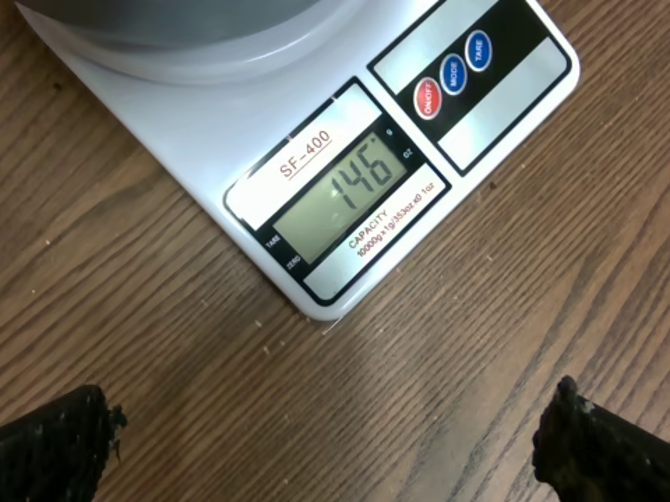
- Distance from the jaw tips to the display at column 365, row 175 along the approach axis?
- 93 mm
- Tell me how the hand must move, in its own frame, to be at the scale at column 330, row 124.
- 1 mm to the left; 41 mm up; 99 mm forward
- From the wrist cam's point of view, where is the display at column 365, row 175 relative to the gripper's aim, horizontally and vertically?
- 12 mm to the right; 24 mm up
